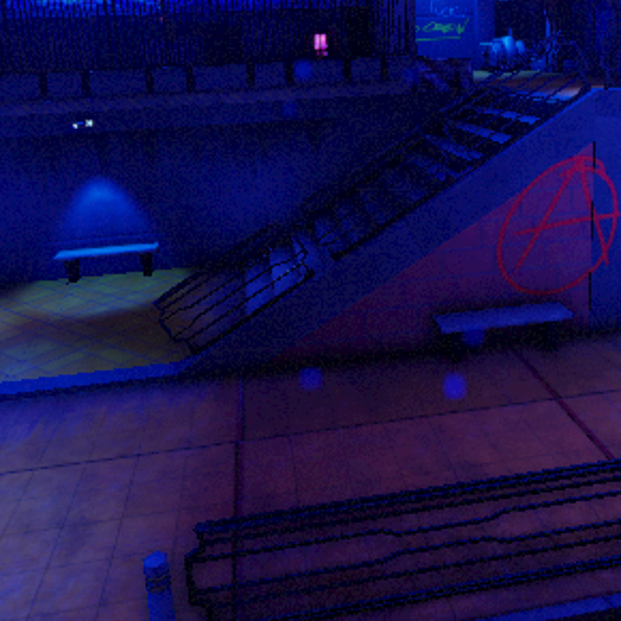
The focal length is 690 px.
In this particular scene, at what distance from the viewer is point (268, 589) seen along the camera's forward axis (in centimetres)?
794

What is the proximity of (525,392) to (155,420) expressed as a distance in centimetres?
595

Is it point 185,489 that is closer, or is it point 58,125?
point 185,489

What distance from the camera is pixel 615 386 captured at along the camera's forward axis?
1117 centimetres

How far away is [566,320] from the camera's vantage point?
42.9 ft

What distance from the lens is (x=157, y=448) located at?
10713mm

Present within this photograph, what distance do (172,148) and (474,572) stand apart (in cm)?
1302

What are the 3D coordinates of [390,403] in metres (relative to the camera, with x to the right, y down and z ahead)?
(1.34, 1.41, 11.31)

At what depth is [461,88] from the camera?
1832 centimetres

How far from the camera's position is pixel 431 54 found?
96.6 feet

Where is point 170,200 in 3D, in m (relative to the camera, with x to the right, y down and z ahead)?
(-3.58, -2.98, 17.93)

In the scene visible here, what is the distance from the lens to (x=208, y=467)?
1014 cm

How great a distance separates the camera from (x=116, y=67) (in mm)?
23504

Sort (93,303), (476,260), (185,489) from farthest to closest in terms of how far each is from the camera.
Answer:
(93,303), (476,260), (185,489)

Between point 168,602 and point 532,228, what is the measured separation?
8685 mm

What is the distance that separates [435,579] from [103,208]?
13.3 meters

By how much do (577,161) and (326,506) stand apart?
8215 mm

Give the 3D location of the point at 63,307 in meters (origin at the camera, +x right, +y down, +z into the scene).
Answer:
(-5.59, -0.22, 16.43)

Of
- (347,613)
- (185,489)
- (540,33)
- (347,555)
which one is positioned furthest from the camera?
(540,33)

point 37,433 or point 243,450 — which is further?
point 37,433

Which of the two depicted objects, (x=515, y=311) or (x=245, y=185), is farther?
(x=245, y=185)

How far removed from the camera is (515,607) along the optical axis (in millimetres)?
7352

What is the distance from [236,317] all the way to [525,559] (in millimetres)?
8514
